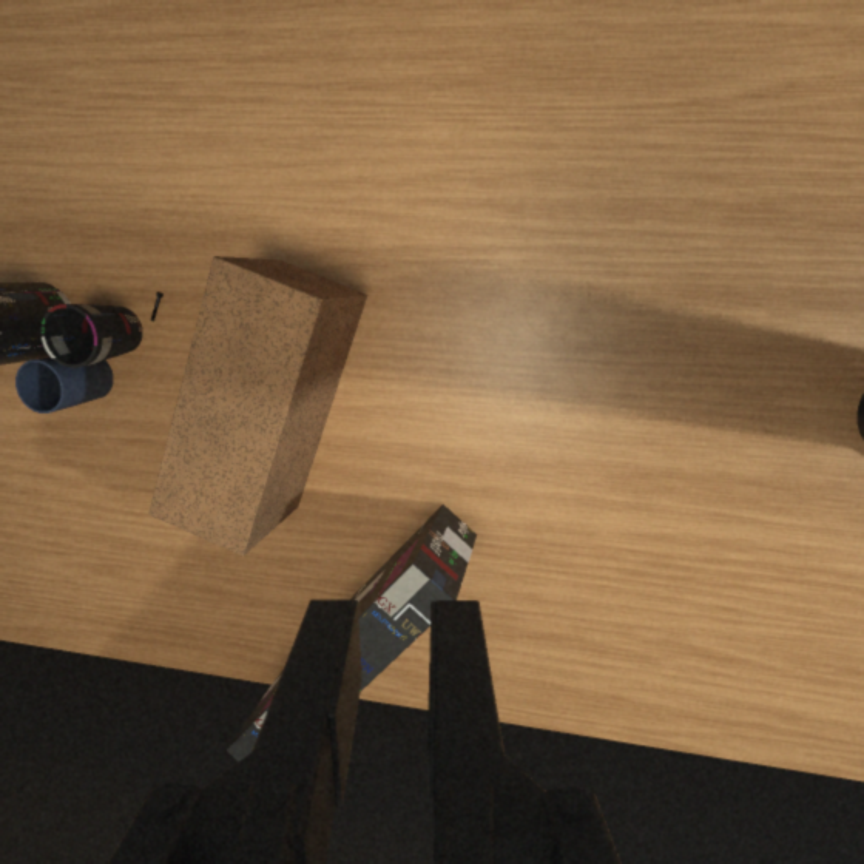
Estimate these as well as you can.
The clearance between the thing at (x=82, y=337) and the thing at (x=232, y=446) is 0.11 meters.
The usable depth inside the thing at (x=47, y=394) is 0.07 meters.
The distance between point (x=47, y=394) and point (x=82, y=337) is 0.07 meters.
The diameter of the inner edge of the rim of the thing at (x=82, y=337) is 0.05 meters.
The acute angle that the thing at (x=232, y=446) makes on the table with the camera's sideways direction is 70°.
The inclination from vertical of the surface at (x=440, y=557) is 0°.
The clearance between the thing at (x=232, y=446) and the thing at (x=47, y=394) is 0.13 meters.
